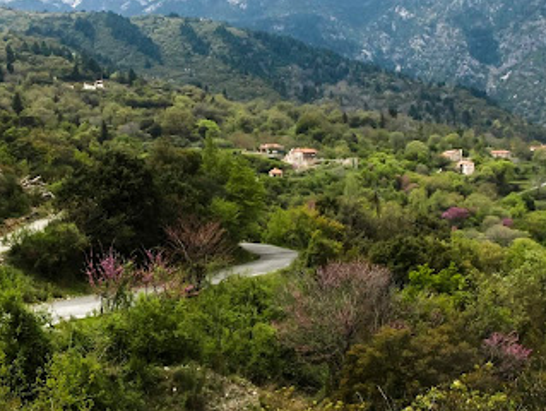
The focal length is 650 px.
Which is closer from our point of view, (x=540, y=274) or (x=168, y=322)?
(x=168, y=322)

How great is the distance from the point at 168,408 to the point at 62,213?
16.4m

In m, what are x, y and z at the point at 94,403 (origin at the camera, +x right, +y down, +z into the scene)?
(-3.34, 3.68, 12.37)

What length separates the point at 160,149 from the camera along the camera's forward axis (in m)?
34.2

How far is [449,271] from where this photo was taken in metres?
27.5

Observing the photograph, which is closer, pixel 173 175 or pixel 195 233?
pixel 195 233

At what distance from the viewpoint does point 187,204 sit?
30233mm

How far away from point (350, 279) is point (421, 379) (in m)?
6.54

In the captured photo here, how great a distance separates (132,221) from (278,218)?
57.6 feet

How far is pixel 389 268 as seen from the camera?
89.9ft

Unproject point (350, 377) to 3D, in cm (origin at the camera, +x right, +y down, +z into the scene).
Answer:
(183, 411, 1619)

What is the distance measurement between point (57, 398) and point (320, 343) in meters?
10.2

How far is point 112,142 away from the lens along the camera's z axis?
73.4 meters

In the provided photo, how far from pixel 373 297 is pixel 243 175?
18.3 metres

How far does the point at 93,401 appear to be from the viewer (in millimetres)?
11851

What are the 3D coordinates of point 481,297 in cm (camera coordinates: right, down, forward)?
(711, 309, 2304)

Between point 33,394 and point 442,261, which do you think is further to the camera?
point 442,261

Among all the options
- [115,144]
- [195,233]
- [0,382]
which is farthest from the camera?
[115,144]

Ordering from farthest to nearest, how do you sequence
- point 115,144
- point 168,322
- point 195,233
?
point 115,144, point 195,233, point 168,322

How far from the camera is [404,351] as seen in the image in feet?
52.8

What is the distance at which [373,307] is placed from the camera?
2038 centimetres

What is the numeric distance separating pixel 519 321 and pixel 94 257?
15932 mm

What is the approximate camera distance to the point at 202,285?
937 inches
